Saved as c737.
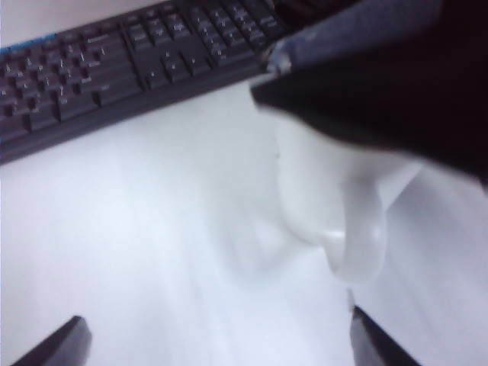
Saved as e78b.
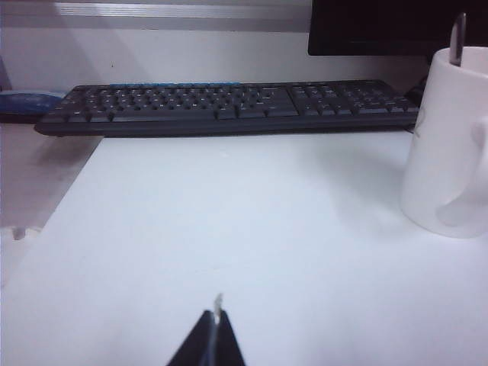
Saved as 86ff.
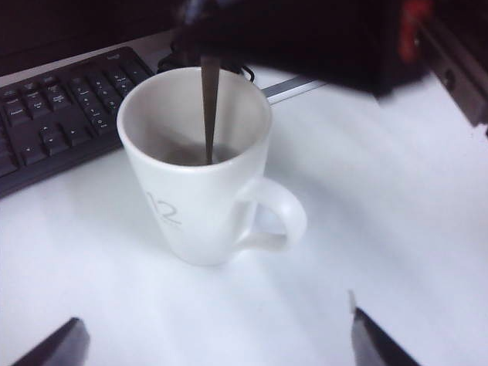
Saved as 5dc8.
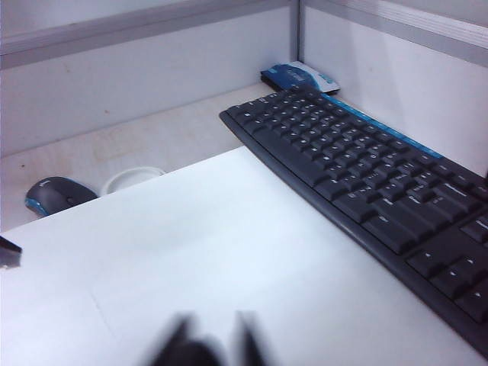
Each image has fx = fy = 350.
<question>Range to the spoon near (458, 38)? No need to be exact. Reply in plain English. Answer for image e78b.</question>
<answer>The image puts the spoon near (458, 38) at a depth of 9in.</answer>
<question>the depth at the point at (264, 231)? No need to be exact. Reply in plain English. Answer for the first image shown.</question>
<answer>The distance from the camera to the point at (264, 231) is 10in.</answer>
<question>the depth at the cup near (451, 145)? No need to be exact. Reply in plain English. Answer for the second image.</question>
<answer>The distance from the camera to the cup near (451, 145) is 9in.</answer>
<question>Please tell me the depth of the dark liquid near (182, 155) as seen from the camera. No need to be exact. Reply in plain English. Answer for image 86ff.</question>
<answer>From where the picture was taken, the dark liquid near (182, 155) is about 9in away.</answer>
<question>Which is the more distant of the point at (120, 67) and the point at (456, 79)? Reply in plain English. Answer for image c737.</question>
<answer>For the point at (120, 67) versus the point at (456, 79), the deeper object is the point at (120, 67).</answer>
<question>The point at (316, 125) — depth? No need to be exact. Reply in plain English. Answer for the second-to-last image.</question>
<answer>The point at (316, 125) lies at roughly 14in from the camera.</answer>
